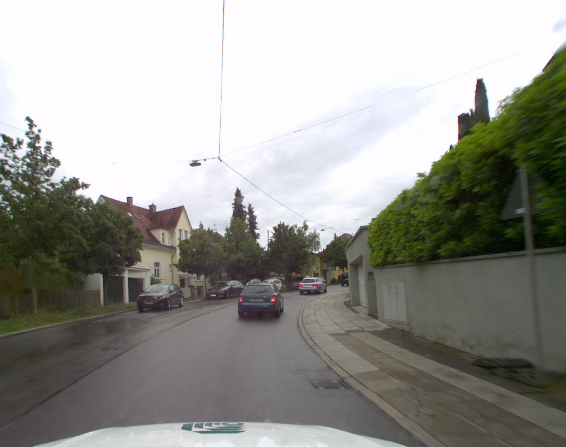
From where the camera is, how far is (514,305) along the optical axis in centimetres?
632

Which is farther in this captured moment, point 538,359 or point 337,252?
point 337,252

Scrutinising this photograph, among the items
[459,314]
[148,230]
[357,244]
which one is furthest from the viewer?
[148,230]

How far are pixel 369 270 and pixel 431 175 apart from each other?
23.4 ft

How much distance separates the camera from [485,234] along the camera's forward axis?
720cm

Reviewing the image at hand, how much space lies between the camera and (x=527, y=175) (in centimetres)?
571

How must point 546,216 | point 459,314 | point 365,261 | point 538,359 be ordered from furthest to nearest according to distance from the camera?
point 365,261 → point 459,314 → point 538,359 → point 546,216

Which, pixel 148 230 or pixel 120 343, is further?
pixel 148 230

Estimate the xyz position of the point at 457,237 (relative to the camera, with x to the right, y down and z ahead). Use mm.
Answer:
(3087, 315, 7902)

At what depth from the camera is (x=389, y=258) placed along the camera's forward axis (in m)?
11.0

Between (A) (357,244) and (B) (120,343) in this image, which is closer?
(B) (120,343)

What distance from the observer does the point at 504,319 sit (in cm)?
648

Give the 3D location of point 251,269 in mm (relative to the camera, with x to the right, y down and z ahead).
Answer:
(-3778, 5017, 41703)

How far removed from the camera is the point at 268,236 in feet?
178

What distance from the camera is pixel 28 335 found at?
10.4m

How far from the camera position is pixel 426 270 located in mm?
9050

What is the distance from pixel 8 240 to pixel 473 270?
14498mm

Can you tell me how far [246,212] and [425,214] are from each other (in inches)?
1805

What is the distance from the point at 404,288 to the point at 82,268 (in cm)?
1477

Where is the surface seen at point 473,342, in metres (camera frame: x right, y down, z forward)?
(3.22, 2.10, 7.24)

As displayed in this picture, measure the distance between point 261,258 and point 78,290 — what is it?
2933 centimetres

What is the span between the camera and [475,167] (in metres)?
6.62

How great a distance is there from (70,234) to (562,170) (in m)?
15.8
